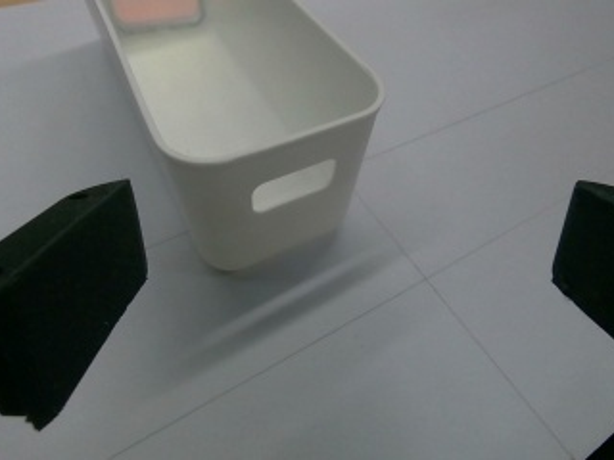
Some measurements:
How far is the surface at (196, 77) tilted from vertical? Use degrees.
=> 88°
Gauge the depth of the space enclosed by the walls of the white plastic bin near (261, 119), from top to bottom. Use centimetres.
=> 9 centimetres
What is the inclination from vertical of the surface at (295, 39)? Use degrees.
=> 0°
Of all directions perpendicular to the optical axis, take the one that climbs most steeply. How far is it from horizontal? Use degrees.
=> 35°
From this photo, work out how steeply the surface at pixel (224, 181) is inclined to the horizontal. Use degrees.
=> 85°
